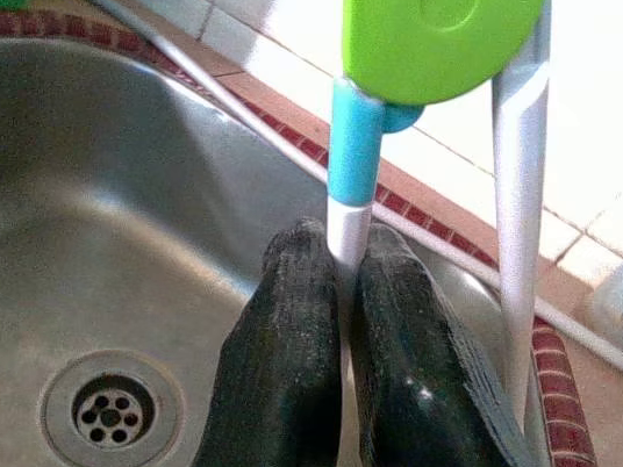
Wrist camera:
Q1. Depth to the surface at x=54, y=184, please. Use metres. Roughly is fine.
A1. 0.38 m

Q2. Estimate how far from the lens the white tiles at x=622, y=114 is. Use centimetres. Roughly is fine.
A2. 36 cm

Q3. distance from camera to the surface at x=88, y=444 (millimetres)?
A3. 281 mm

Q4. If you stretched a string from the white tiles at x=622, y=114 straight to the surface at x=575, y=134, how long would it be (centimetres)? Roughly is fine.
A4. 3 cm

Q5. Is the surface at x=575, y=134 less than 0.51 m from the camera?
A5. yes

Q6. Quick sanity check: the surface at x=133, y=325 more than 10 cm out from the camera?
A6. yes

